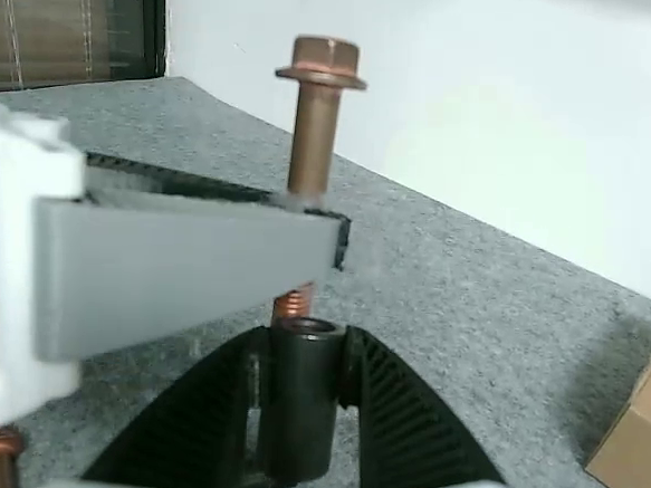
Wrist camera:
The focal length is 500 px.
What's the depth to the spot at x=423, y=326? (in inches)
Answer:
13.3 inches
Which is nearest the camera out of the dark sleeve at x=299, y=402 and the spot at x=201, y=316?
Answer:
The spot at x=201, y=316
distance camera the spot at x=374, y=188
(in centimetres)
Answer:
51.9 centimetres
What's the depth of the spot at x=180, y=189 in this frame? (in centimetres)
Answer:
13.1 centimetres
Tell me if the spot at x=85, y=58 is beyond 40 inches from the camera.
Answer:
Nope
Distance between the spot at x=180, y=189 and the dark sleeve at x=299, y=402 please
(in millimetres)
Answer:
62 millimetres
